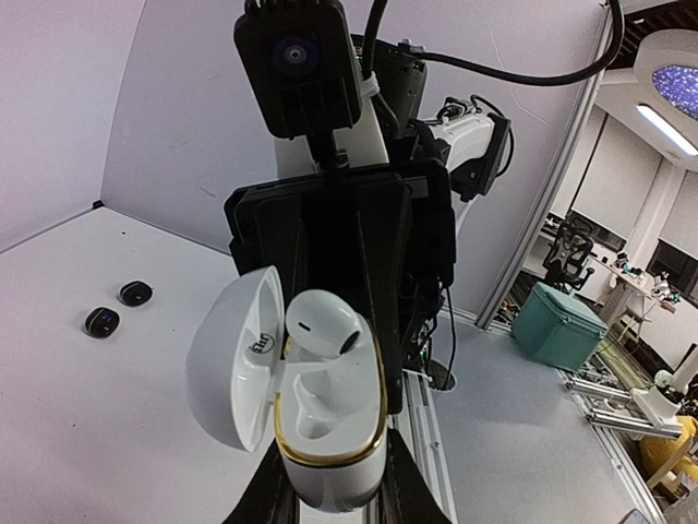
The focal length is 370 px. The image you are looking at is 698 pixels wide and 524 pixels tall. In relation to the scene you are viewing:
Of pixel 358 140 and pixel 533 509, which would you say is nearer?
pixel 358 140

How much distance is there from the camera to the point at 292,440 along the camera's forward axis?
6.2cm

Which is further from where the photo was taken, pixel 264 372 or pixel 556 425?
pixel 556 425

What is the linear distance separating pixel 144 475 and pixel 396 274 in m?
0.37

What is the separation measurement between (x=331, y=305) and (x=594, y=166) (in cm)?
561.3

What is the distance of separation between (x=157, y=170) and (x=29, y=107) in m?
0.36

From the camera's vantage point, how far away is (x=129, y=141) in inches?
30.68

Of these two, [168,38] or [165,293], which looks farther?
[168,38]

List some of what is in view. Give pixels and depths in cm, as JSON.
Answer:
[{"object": "white charging case", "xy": [327, 459], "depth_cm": 5.8}, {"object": "open white case", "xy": [327, 437], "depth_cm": 6.2}]

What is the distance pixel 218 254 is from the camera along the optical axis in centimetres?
81.1

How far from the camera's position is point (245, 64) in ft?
0.35

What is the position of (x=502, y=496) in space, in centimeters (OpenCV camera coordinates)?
(23.2, 34.1, 41.7)

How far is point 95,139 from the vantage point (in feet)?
2.36

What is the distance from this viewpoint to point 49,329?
415 mm

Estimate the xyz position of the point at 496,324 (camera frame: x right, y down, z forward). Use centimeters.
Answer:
(44.4, 19.5, 97.0)

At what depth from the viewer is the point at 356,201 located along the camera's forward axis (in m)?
0.14

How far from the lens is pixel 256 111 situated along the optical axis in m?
0.75

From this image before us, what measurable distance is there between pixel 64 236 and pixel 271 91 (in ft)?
2.46
